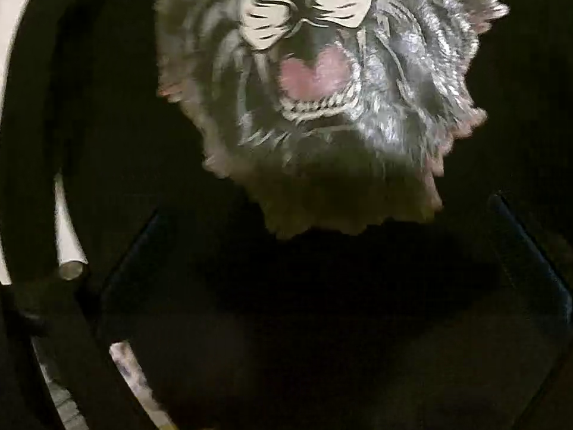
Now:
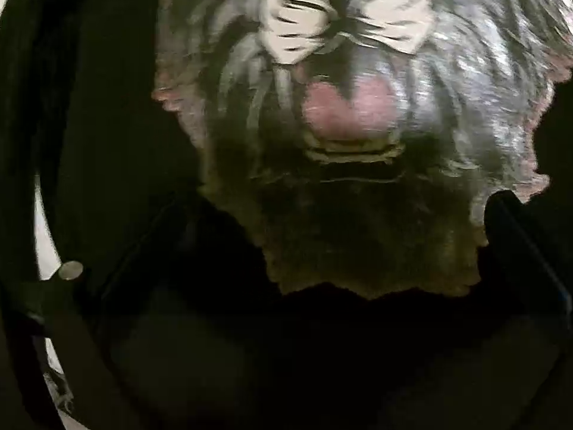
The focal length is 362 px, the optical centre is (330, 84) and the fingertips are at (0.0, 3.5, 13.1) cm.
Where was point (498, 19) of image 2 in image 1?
out of view
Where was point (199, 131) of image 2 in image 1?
[199, 114]
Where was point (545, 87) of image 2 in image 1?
[470, 39]
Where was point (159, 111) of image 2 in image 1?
[165, 104]
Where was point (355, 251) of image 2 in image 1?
[333, 192]
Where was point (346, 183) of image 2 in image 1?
[318, 134]
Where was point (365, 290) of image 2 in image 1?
[349, 227]
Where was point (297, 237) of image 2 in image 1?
[287, 186]
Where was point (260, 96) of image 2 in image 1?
[245, 76]
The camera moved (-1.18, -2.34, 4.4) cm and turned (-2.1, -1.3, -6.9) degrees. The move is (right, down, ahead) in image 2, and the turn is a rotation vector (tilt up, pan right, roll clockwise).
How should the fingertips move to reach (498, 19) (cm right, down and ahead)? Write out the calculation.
Match in image 1: out of view, so can't triangulate
Depth ≈ 14.6 cm
Right of the camera ≈ 7.4 cm
Down from the camera ≈ -2.9 cm
Offset = (right, down, depth) − fingertips = (7.4, -2.9, 14.6) − (0.0, 3.5, 13.1) = (7.4, -6.4, 1.5) cm
Is that point where the fingertips would close? no
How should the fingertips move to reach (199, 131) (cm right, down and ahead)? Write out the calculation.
Match in image 1: (199, 114)
Lens distortion: small
With the camera's turn undone = (199, 114) rotated by (2.1, 1.3, 6.9) degrees = (207, 85)
Shift in y = 85 − 131 = -46 px
Pixels from centre = 85 − 84 = 1 px
Depth = (focal length × move down − pixels from centre × move ahead) / shift = (362 × (-2.34) − 1 × 4.4) / (-46) = (-847.08 − 4.4) / (-46) = -851.48 / (-46) = 18.5 cm
Right of the camera ≈ -7.1 cm
Down from the camera ≈ 2.5 cm
Offset = (right, down, depth) − fingertips = (-7.1, 2.5, 18.5) − (0.0, 3.5, 13.1) = (-7.1, -1.0, 5.4) cm
Is that point where the fingertips would close? no
